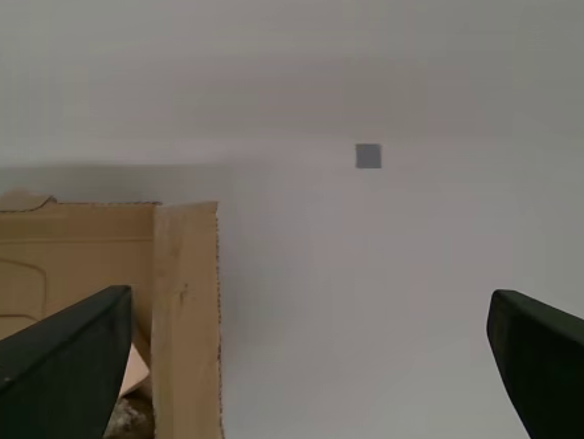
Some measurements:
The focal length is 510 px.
Question: What is the distance between the camera and pixel [330, 403]? A rough figure will do.
Answer: 17 inches

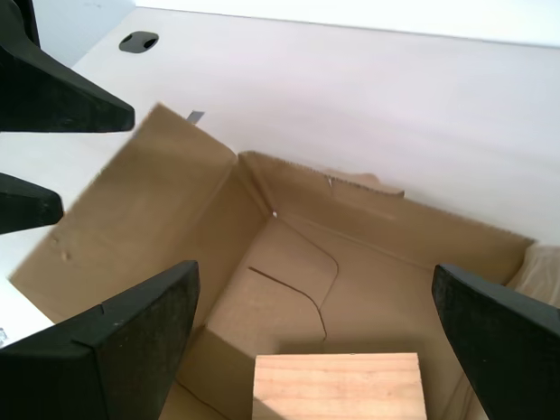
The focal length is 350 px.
Question: What is the distance between the camera and pixel [171, 238]? A rough figure will do.
Answer: 11 inches

